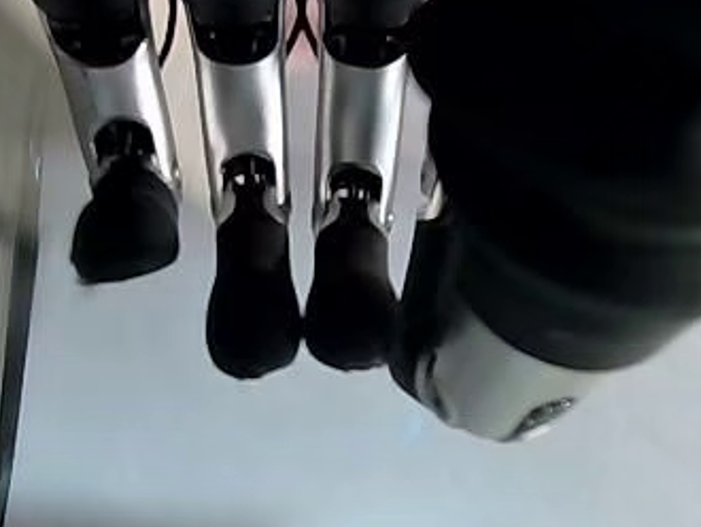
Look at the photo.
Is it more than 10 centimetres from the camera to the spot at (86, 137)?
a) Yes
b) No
a
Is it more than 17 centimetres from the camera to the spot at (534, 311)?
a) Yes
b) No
b
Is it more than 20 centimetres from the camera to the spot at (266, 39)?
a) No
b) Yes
a
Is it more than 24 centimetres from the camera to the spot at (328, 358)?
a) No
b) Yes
a
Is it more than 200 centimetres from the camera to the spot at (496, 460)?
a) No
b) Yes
a
